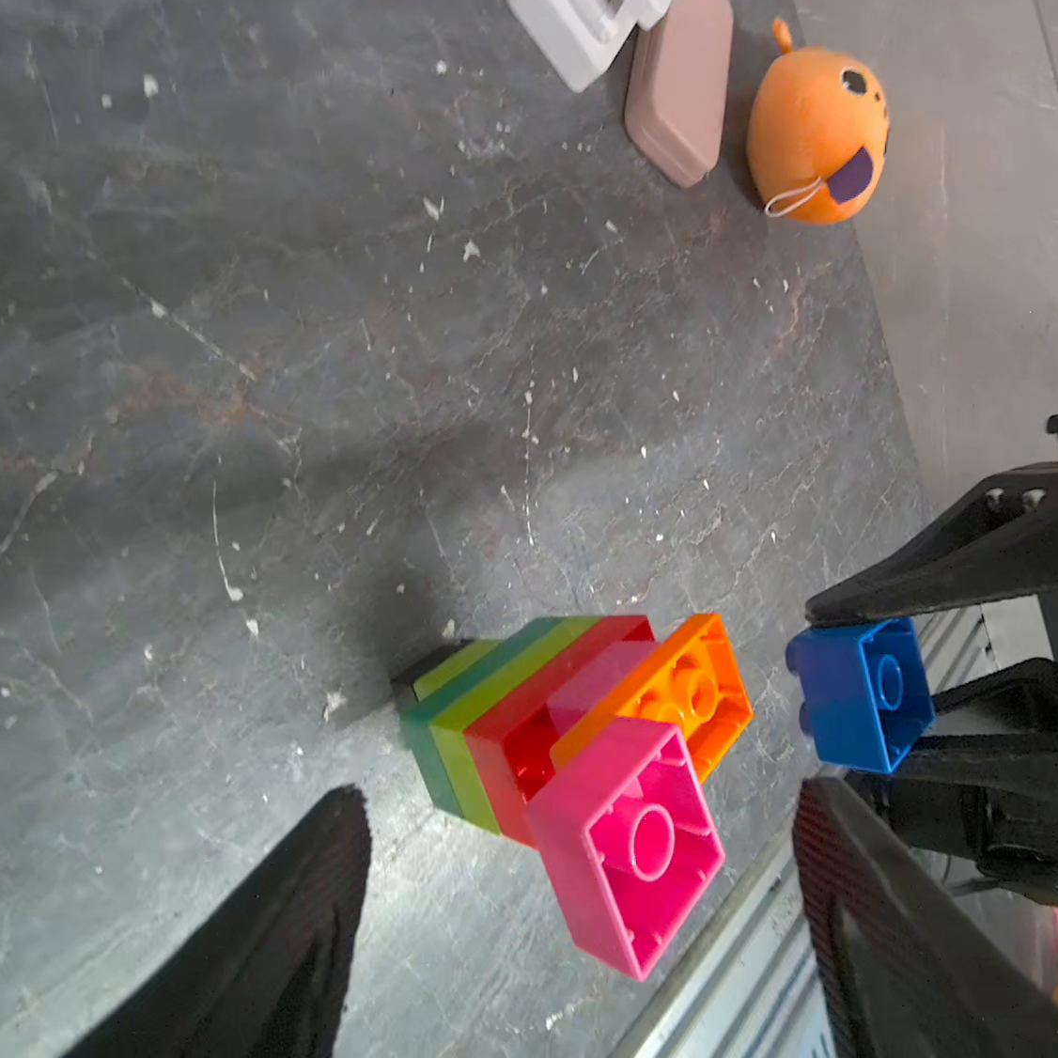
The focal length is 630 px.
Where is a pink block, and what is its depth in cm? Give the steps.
Position in the image: (620, 820)
Opposite edges: (550, 877), (711, 820)
Apparent size = √((711 - 550)² + (877 - 820)²) = 171 px
Actual size ≈ 3.6 cm
Depth = focal length · actual size / apparent size = 630 · 3.6 / 171 = 13.3 cm
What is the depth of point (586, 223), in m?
0.368
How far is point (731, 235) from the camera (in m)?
0.478
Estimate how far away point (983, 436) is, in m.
0.684
